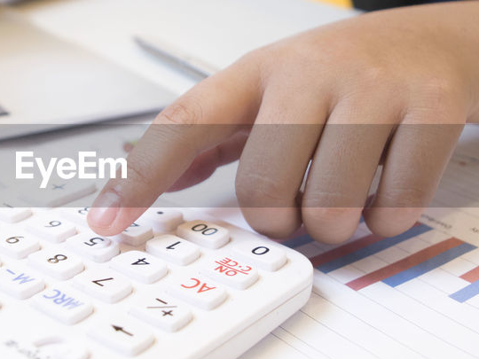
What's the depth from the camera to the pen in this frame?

About 0.43 m.

